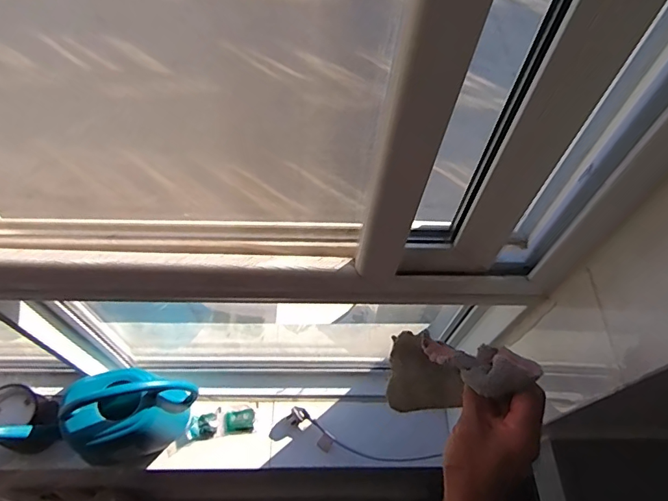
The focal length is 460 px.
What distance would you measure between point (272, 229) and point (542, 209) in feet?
1.02

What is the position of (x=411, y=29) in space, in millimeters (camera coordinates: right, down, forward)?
(43, -121, 251)

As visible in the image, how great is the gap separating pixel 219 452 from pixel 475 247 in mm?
704

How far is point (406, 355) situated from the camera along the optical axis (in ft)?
1.88

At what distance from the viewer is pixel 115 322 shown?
1071mm

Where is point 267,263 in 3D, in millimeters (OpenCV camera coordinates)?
(-71, 13, 486)

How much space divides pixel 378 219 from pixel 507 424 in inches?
8.61

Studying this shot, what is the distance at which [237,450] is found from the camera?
3.034ft

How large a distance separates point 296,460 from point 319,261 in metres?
0.60

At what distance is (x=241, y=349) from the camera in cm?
105.1

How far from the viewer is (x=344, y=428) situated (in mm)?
967

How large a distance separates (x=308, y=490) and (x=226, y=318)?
0.63 metres

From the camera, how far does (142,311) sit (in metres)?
1.09

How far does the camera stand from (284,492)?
1338 millimetres

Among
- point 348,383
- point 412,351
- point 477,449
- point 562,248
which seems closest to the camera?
point 477,449

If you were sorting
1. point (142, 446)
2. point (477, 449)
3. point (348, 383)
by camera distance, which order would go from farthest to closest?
point (348, 383)
point (142, 446)
point (477, 449)

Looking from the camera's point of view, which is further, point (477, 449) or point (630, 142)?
point (477, 449)

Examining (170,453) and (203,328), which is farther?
(203,328)

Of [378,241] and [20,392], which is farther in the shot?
[20,392]

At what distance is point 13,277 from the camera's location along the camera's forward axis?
500mm

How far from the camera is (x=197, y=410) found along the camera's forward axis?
95.3 centimetres

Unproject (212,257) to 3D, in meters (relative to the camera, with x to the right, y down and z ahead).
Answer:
(-0.128, 0.007, 0.486)

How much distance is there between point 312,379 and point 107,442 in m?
0.40
